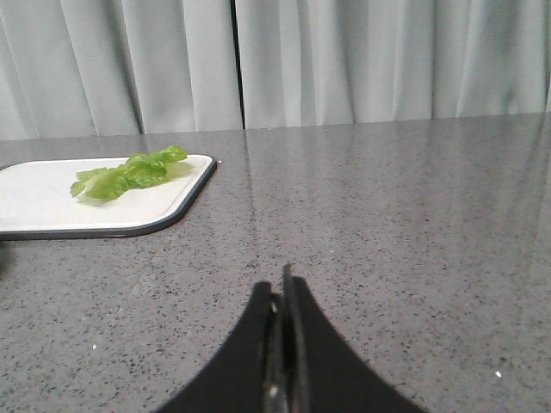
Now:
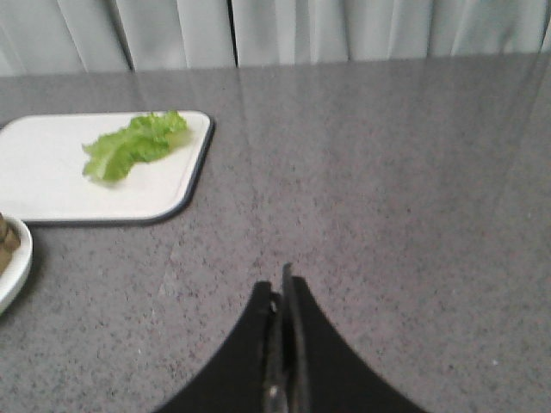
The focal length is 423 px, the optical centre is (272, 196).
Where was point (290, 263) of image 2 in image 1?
[291, 264]
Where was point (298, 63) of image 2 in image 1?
[304, 126]
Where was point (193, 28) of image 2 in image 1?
[203, 93]
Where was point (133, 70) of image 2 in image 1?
[142, 133]
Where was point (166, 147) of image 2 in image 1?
[164, 174]
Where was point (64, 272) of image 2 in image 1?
[26, 275]
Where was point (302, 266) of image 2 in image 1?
[305, 266]
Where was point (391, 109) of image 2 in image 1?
[399, 151]
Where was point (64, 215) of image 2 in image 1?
[41, 227]
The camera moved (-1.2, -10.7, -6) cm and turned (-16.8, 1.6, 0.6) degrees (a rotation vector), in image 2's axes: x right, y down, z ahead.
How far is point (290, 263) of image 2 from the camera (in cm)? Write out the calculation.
In image 1: (291, 264)
Lens distortion: small
Corrected for the turn = (291, 264) rotated by (16.8, -1.6, -0.6) degrees = (279, 139)
Shift in y = 139 − 263 = -124 px
Pixels from centre = 139 − 196 = -57 px
Depth = (focal length × move down − pixels from centre × move ahead) / shift = (423 × (-10.7) − (-57) × (-6)) / (-124) = (-4526.1 − 342) / (-124) = -4868.1 / (-124) = 39.3 cm
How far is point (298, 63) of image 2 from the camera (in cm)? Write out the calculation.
In image 1: (304, 126)
Lens distortion: small
Corrected for the turn = (304, 126) rotated by (16.8, -1.6, -0.6) degrees = (293, -12)
Shift in y = -12 − 63 = -75 px
Pixels from centre = -12 − 196 = -208 px
Depth = (focal length × move down − pixels from centre × move ahead) / shift = (423 × (-10.7) − (-208) × (-6)) / (-75) = (-4526.1 − 1248) / (-75) = -5774.1 / (-75) = 77.0 cm
